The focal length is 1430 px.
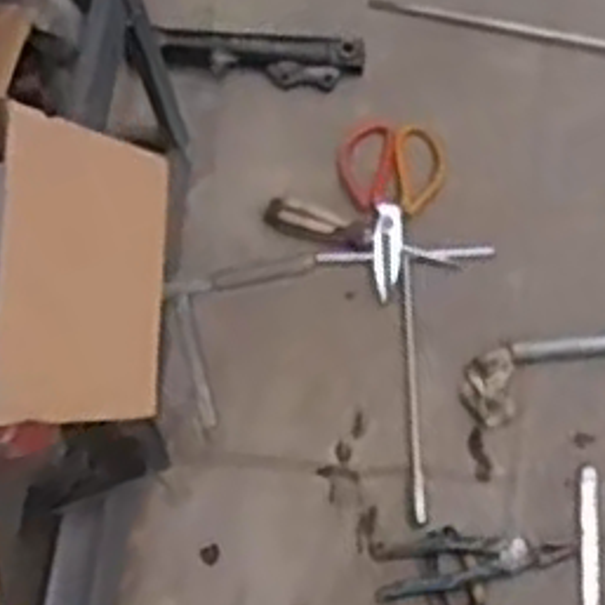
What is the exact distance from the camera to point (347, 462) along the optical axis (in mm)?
1421

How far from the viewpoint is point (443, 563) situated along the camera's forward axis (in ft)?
4.474

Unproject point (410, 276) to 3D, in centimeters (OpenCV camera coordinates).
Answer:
(11.2, -2.7, 148.8)

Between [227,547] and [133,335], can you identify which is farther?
[227,547]

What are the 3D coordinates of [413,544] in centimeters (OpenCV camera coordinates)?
(10.7, 23.5, 138.0)

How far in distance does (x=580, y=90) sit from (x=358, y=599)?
60.7 centimetres

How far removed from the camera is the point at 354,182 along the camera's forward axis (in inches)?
60.44

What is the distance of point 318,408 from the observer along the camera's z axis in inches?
57.02

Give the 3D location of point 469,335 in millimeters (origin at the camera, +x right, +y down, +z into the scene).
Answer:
(172, 34, 1472)

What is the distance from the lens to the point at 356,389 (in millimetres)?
1452

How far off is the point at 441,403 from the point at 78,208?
0.632 meters

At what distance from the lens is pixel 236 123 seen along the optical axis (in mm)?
1571

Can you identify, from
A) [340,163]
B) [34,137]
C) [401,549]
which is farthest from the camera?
[340,163]

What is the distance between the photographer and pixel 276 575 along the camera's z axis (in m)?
1.391

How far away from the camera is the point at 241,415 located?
4.774ft

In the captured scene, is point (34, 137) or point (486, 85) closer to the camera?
point (34, 137)

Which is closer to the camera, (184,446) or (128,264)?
(128,264)

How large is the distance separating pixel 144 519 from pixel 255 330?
0.714 feet

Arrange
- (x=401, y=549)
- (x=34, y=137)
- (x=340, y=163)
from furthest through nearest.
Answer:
1. (x=340, y=163)
2. (x=401, y=549)
3. (x=34, y=137)

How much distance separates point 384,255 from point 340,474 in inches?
9.29

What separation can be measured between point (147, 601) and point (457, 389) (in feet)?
1.213

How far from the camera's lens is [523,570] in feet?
4.462

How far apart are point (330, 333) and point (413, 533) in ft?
0.738
